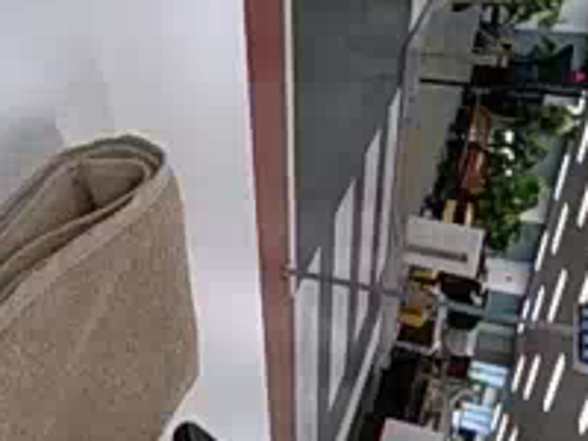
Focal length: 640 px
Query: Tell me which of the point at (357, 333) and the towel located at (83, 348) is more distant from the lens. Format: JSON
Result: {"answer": "point at (357, 333)"}
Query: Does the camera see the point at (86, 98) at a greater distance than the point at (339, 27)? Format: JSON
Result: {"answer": false}
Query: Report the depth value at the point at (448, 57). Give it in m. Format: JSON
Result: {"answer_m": 8.17}
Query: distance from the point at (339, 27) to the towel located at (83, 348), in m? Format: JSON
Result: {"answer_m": 3.81}
